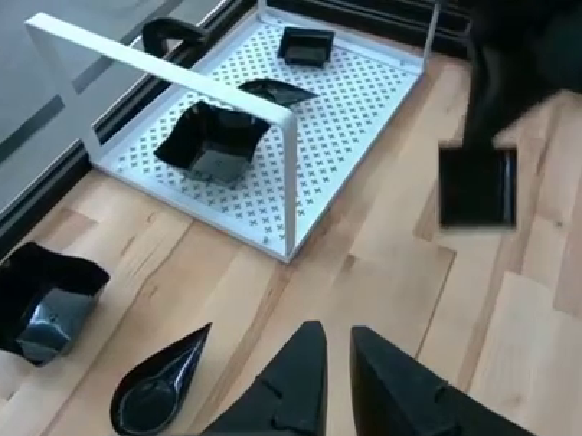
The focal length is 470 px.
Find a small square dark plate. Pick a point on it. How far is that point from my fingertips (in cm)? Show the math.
Where the fingertips would meet: pixel (343, 344), depth: about 11.0 cm
Small square dark plate: pixel (477, 180), depth: about 32.5 cm
Ahead = object depth - fingertip depth = 32.5 - 11.0 = 21.5 cm
Right of the fingertips: about 11.3 cm
Down from the fingertips: about -7.7 cm
Distance = sqrt(ahead^2 + right^2 + down^2) = sqrt(21.5^2 + 11.3^2 + (-7.7)^2) = 25.5 cm
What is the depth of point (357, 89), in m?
0.53
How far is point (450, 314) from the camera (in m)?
0.39
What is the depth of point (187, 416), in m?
0.34
